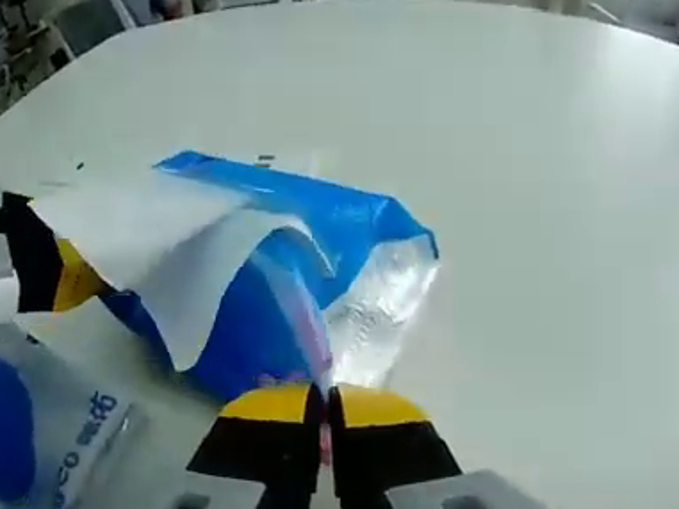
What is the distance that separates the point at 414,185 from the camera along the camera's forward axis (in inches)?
9.46

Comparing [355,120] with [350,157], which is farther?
[355,120]

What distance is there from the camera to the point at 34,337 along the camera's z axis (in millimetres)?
173

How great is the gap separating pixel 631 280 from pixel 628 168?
0.121 meters

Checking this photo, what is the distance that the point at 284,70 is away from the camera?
15.24 inches

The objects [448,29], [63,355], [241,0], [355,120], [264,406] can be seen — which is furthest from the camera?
[241,0]

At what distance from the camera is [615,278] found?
177mm

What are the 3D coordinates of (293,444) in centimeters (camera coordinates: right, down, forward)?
(-1.0, 4.3, 7.8)

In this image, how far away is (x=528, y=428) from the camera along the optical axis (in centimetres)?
13.7

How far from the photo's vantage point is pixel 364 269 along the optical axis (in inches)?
5.76

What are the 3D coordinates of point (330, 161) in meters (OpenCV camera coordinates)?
(-0.006, -0.066, 0.264)

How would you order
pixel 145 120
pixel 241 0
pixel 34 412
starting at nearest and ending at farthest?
1. pixel 34 412
2. pixel 145 120
3. pixel 241 0

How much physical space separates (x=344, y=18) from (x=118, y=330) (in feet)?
1.838

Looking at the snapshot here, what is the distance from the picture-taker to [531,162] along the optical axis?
24.7 cm

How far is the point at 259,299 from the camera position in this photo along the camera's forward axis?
0.385 feet

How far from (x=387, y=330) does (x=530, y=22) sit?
24.48 inches

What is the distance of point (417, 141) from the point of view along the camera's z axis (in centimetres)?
27.3

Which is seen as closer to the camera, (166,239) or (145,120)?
(166,239)

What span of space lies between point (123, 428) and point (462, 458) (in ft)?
0.497

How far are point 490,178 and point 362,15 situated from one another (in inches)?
17.92

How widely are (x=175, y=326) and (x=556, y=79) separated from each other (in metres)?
0.433

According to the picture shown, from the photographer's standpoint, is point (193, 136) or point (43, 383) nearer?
point (43, 383)

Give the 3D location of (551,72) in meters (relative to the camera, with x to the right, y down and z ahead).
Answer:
(0.253, -0.203, 0.353)
